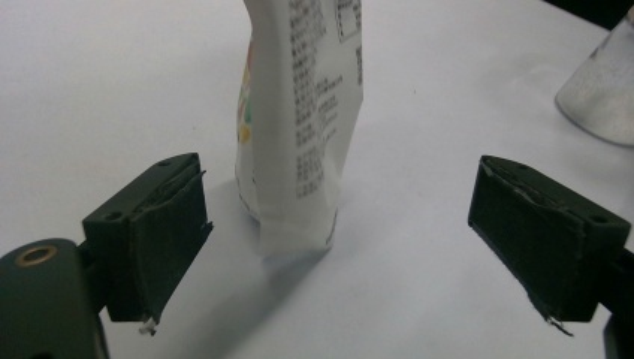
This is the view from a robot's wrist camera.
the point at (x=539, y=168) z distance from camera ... 23.0cm
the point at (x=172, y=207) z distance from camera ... 7.8cm
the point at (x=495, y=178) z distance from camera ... 7.6cm
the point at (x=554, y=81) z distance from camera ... 32.5cm
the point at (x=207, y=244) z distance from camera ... 14.9cm
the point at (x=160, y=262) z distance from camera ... 7.4cm
